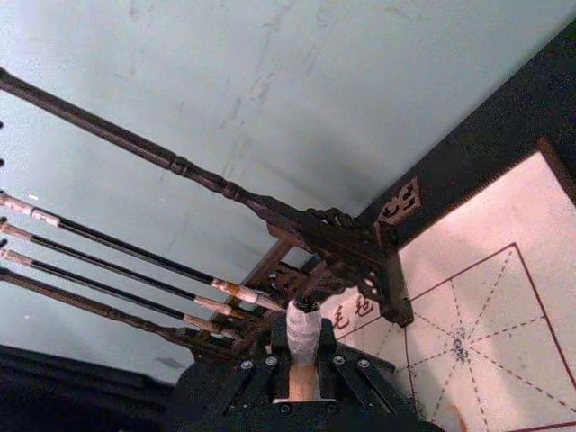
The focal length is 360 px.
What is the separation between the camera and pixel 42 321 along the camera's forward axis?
0.75m

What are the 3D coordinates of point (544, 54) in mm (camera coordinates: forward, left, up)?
(262, -192, 121)

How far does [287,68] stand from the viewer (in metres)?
0.30

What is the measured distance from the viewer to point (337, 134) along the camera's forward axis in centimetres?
34.6

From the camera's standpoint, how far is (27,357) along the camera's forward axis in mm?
870

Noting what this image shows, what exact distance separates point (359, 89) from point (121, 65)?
213 millimetres

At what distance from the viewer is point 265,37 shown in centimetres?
28.7

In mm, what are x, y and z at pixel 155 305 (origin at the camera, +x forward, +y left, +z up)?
(367, 136, -93)

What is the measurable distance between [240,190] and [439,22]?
7.74 inches

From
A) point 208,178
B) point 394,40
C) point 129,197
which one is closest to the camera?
point 208,178

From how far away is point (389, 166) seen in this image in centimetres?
36.8

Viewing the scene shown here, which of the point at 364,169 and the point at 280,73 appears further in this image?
the point at 364,169

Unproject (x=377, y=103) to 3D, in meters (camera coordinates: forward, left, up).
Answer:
(0.318, -0.082, 0.102)

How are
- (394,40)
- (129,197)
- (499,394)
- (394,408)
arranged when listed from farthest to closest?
(129,197), (394,40), (499,394), (394,408)

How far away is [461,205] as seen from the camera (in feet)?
0.89

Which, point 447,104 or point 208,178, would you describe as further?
point 447,104

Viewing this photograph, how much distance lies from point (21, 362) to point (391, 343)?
972 millimetres

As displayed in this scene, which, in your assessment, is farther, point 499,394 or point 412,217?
point 412,217

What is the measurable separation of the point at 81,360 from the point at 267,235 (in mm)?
749

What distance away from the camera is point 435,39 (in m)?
0.27

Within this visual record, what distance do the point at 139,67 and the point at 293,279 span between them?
0.777 feet

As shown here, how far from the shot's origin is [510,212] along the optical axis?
23.0cm

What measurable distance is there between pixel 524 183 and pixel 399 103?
0.13 meters
